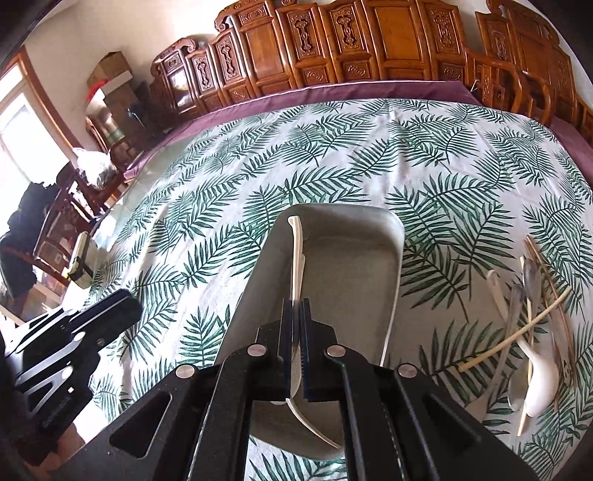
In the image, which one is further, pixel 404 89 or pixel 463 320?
pixel 404 89

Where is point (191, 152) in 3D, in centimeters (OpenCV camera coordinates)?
(-30.2, -28.3, 57.6)

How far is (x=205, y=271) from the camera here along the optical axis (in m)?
0.290

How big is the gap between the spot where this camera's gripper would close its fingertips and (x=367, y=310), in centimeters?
9.8

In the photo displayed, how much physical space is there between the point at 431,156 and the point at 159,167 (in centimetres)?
74.5

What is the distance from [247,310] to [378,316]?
4.60 inches

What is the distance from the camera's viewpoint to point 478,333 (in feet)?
0.489

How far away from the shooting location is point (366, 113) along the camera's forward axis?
411 mm

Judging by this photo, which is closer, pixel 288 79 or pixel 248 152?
pixel 248 152

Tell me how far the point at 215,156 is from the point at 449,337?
1.824 feet

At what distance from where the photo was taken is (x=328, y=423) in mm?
152

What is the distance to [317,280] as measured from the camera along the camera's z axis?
23.2cm

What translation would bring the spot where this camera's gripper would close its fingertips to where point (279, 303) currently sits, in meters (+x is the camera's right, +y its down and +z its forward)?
(-0.017, 0.018, 0.101)

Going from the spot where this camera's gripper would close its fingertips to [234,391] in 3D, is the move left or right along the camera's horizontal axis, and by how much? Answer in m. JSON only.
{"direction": "left", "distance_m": 0.020}

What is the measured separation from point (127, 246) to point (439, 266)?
56.4 centimetres

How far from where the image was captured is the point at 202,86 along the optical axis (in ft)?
3.729

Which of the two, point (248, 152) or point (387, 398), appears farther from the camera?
point (248, 152)

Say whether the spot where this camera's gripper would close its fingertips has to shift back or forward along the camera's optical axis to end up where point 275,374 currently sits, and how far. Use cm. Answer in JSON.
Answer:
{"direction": "back", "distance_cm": 5.5}

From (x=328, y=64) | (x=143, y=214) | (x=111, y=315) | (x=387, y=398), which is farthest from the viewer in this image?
(x=328, y=64)

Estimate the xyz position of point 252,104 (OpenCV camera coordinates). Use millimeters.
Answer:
(-228, -781, 1029)

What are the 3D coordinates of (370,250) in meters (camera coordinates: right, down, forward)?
(0.078, 0.000, 0.230)

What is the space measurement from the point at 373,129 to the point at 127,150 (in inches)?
66.49

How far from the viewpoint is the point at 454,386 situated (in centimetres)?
13.3

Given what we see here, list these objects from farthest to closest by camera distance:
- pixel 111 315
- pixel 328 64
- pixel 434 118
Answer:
pixel 328 64, pixel 434 118, pixel 111 315

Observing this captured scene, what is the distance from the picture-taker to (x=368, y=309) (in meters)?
0.199

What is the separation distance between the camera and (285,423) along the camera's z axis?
158 millimetres

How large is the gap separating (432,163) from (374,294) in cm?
22.5
